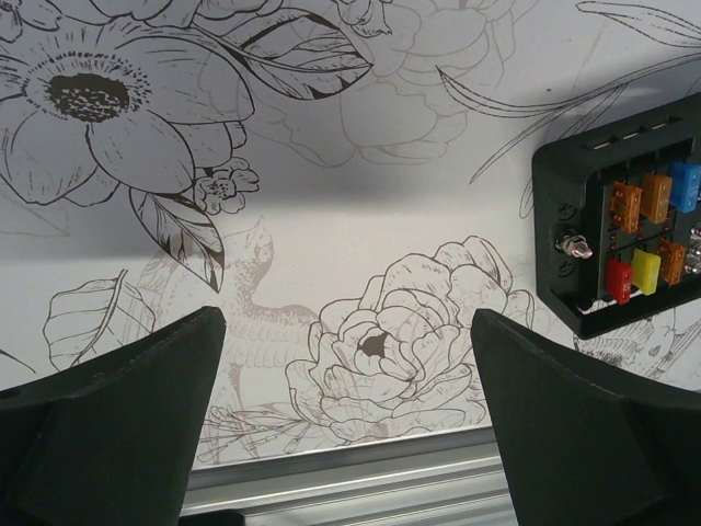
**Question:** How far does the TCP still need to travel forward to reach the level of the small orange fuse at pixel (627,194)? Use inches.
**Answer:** The small orange fuse at pixel (627,194) is 1.7 in ahead.

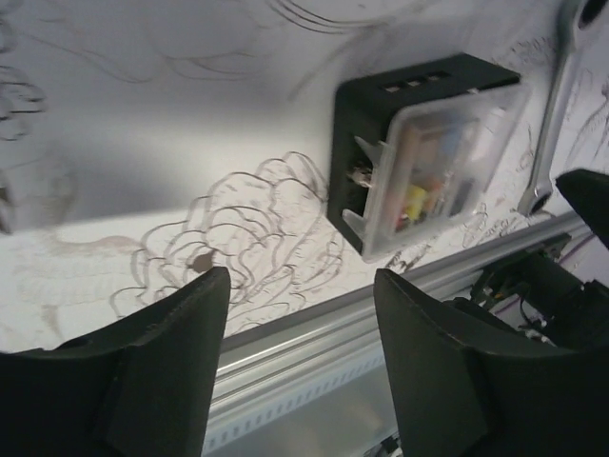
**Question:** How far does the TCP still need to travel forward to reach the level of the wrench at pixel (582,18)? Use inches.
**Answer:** The wrench at pixel (582,18) is 6.0 in ahead.

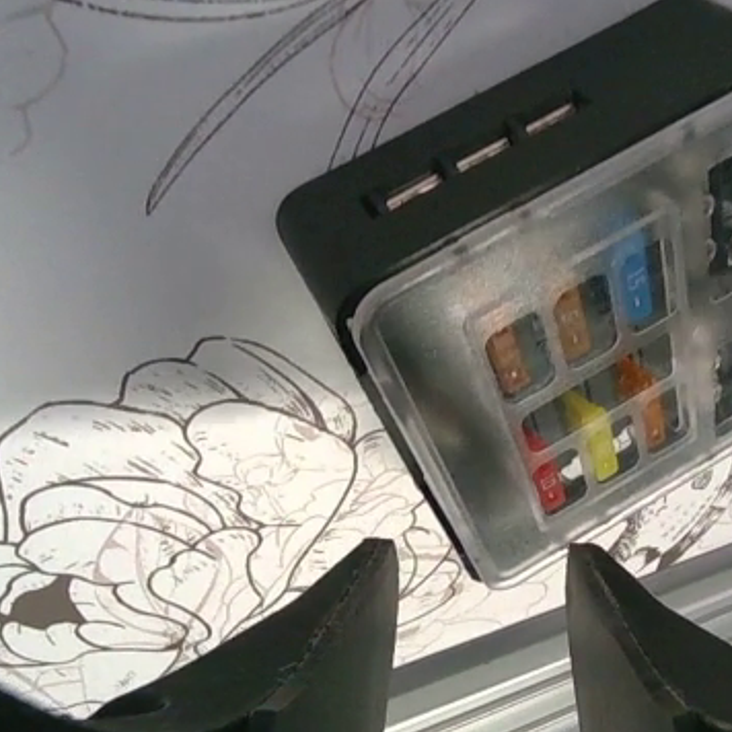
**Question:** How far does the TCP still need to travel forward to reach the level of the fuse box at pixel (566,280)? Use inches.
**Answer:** The fuse box at pixel (566,280) is 0.7 in ahead.

